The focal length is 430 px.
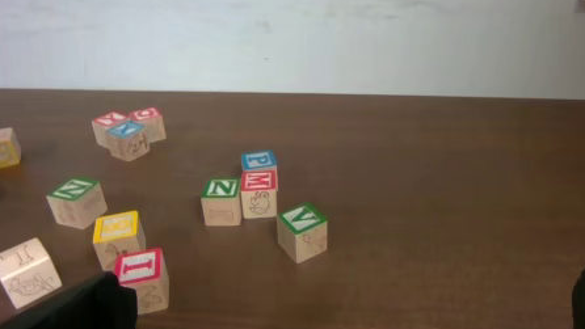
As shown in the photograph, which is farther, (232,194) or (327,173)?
(327,173)

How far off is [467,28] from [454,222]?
319mm

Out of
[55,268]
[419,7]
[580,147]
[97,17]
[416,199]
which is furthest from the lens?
[97,17]

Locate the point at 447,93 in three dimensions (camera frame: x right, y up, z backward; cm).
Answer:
(23.3, 10.6, -61.4)

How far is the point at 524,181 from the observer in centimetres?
42.4

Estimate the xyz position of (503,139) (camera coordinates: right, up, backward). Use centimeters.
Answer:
(26.0, 3.1, -50.2)

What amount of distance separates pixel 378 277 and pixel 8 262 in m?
0.260

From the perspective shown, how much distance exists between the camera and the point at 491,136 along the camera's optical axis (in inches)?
19.91

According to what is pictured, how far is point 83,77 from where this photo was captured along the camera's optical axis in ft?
2.113

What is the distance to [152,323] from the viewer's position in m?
0.300

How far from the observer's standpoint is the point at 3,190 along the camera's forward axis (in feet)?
1.448

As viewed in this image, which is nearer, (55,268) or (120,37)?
(55,268)

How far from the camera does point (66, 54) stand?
625 mm

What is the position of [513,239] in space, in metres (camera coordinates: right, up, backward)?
(0.190, -0.065, -0.352)

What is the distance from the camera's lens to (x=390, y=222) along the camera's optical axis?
377 mm

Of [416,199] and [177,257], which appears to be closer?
[177,257]

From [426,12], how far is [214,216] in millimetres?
395

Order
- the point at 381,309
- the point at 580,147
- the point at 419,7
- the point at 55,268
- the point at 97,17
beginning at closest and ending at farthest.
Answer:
the point at 381,309, the point at 55,268, the point at 580,147, the point at 419,7, the point at 97,17

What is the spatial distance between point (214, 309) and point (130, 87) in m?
0.443

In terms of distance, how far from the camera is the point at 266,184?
381 mm

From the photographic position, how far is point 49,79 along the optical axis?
0.648 meters

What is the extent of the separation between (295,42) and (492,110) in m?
0.293

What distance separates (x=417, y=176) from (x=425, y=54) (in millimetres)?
230
